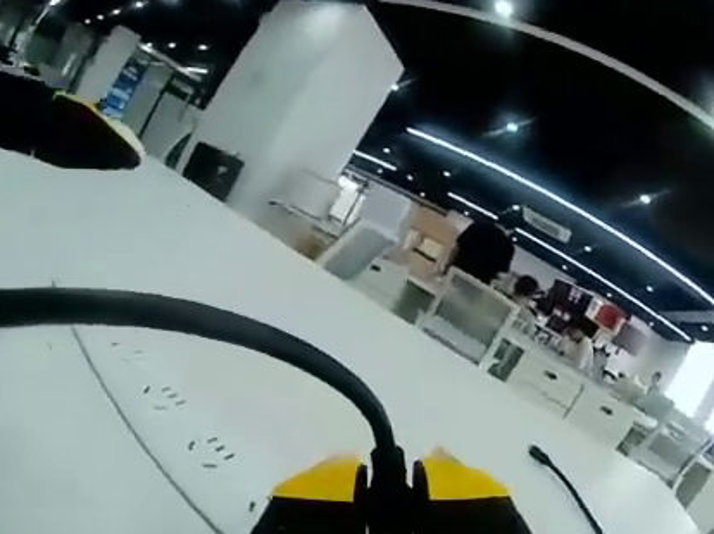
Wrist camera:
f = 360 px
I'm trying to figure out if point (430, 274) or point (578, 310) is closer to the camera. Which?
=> point (430, 274)
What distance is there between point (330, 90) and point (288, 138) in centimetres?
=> 52
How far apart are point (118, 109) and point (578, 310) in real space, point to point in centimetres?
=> 863
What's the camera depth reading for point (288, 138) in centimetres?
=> 262
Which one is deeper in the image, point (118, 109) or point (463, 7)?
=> point (118, 109)
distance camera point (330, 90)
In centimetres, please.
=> 266
